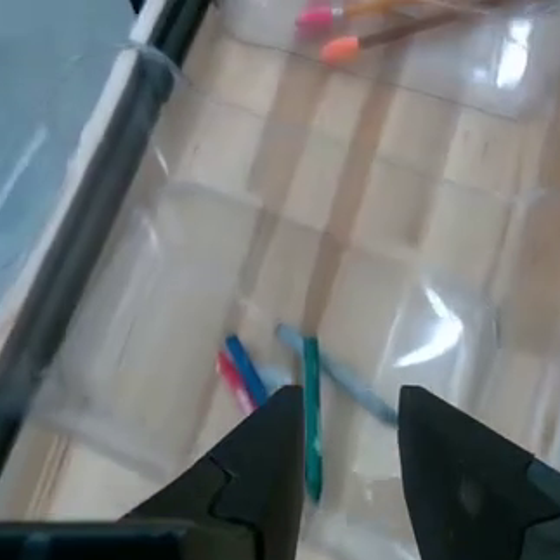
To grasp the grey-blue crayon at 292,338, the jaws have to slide left.
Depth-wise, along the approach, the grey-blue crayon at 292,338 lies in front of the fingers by 8 in.
